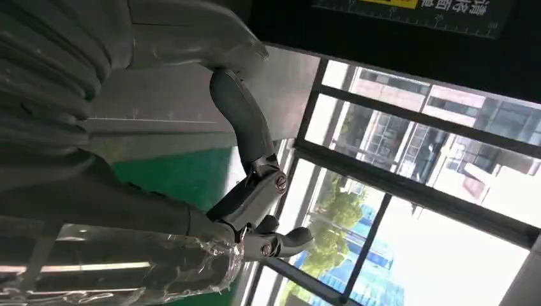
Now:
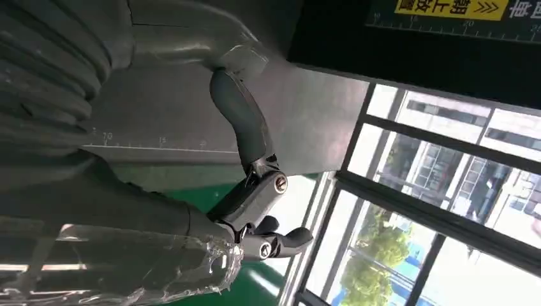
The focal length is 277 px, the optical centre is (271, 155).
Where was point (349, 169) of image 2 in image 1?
[306, 138]
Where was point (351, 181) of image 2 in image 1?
[309, 150]
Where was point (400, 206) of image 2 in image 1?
[355, 172]
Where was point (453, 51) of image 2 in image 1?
[381, 32]
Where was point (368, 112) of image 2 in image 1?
[323, 83]
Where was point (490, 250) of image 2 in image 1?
[430, 206]
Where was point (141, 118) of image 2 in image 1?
[114, 92]
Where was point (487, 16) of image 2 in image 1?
[406, 4]
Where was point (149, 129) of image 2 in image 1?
[122, 101]
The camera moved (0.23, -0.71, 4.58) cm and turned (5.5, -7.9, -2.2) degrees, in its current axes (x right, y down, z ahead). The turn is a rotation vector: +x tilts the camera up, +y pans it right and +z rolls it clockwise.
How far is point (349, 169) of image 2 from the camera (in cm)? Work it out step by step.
Match in image 1: (306, 138)
Lens distortion: small
Corrected for the turn = (306, 138) rotated by (-5.5, 7.9, 2.2) degrees = (346, 167)
Disparity in x = 346 - 349 = -3 px, too small to triangulate
Depth: about 226.0 cm
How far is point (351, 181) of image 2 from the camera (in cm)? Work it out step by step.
Match in image 1: (309, 150)
Lens distortion: small
Corrected for the turn = (309, 150) rotated by (-5.5, 7.9, 2.2) degrees = (349, 179)
Disparity in x = 349 - 351 = -2 px, too small to triangulate
Depth: about 222.6 cm
